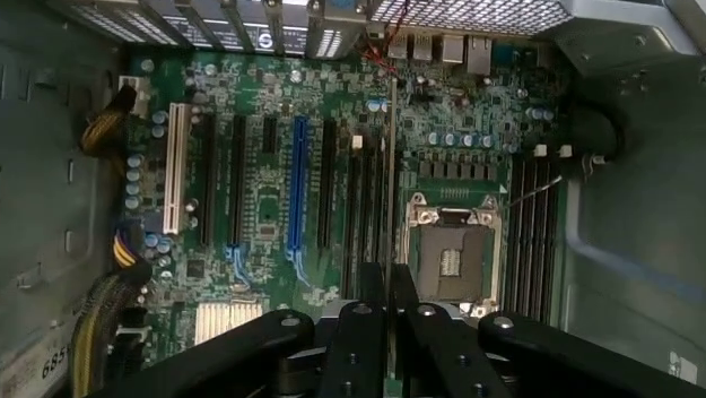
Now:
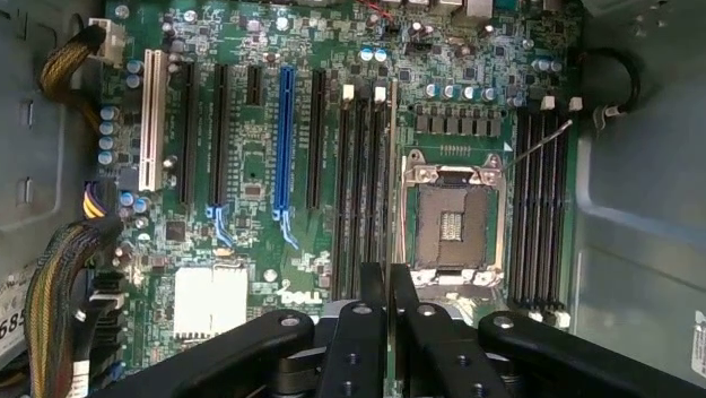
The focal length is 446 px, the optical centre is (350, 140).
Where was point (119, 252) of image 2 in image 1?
[144, 290]
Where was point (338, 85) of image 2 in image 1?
[346, 132]
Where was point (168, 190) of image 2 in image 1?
[189, 231]
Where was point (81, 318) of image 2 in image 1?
[110, 351]
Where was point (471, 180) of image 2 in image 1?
[469, 220]
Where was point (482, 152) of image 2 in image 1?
[480, 194]
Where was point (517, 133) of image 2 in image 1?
[512, 177]
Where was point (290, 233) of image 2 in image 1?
[303, 271]
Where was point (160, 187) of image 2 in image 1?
[182, 228]
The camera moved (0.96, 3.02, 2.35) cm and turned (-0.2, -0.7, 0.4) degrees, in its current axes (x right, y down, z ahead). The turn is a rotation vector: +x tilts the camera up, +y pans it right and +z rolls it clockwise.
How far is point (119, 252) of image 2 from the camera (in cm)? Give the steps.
In image 1: (144, 290)
Lens distortion: small
Without the rotation = (144, 290) rotated by (0.2, 0.7, -0.4) degrees = (152, 289)
Parallax in y = 289 − 252 = 37 px
Pixels from centre = 289 − 140 = 149 px
Depth = (focal length × move down − pixels from centre × move ahead) / parallax = (446 × 3.02 − 149 × 2.35) / 37 = (1346.92 − 350.15) / 37 = 996.77 / 37 = 26.9 cm
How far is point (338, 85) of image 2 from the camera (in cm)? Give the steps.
In image 1: (346, 132)
Lens distortion: small
Without the rotation = (346, 132) rotated by (0.2, 0.7, -0.4) degrees = (351, 130)
Parallax in y = 130 − 85 = 45 px
Pixels from centre = 130 − 140 = -10 px
Depth = (focal length × move down − pixels from centre × move ahead) / parallax = (446 × 3.02 − (-10) × 2.35) / 45 = (1346.92 − (-23.5)) / 45 = 1370.42 / 45 = 30.5 cm
